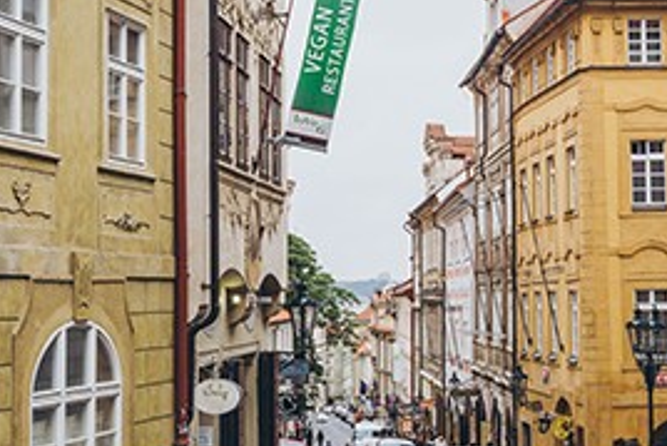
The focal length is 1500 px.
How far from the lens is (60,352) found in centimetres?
1405

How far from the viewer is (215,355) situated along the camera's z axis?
61.2 ft

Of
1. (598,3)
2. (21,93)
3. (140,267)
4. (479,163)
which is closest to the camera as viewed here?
(21,93)

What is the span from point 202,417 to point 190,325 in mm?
1612

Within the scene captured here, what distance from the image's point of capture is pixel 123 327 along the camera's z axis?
15.5 meters

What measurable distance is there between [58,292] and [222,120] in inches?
223

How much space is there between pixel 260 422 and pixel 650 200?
18.4 metres

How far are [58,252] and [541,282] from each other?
107 feet

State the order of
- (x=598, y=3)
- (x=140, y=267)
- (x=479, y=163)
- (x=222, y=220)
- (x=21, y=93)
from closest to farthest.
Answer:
(x=21, y=93) < (x=140, y=267) < (x=222, y=220) < (x=598, y=3) < (x=479, y=163)

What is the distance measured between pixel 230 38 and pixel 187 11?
235 centimetres

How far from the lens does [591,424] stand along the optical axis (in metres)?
38.8

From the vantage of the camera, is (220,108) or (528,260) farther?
(528,260)

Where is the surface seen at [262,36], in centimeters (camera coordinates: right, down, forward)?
(-106, -280, 2245)

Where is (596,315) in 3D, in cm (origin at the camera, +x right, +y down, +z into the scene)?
(687, 241, 3906)

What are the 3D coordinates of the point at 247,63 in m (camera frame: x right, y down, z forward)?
(-1.21, -2.25, 21.15)

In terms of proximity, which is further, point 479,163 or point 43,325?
point 479,163

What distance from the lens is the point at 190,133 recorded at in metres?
17.4

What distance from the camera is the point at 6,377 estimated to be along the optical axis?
13004 millimetres

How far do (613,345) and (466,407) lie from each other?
23860 mm

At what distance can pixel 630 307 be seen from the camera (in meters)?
39.0

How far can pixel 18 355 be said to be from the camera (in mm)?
13196

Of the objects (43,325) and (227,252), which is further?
(227,252)

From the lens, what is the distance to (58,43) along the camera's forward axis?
550 inches
